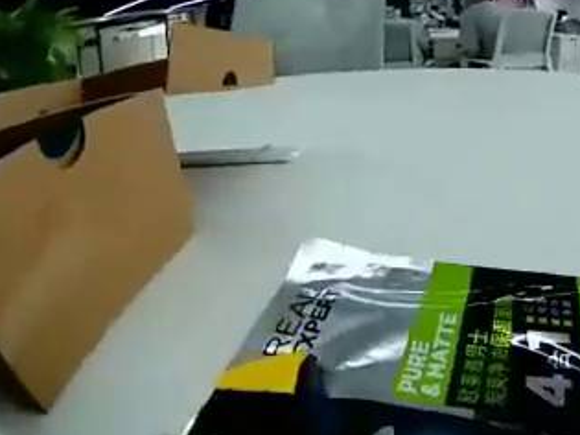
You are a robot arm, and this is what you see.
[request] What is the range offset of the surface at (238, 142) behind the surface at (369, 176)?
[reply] 0.136 meters
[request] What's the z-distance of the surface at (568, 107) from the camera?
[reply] 0.380 meters
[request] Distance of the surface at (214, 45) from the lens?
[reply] 0.248 meters
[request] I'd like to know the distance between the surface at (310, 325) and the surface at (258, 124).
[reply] 0.368 meters
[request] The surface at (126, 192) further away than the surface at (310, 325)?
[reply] yes
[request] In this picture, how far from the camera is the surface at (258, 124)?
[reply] 0.482 meters
